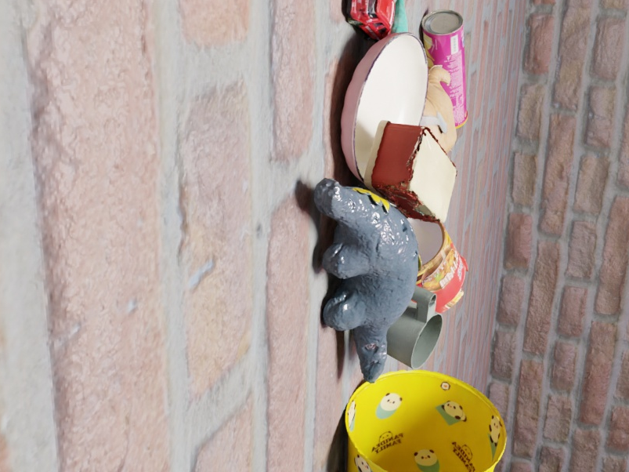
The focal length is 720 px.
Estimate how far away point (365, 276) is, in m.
0.827
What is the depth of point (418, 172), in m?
0.857
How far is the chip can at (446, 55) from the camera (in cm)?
124.3
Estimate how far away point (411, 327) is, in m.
0.948
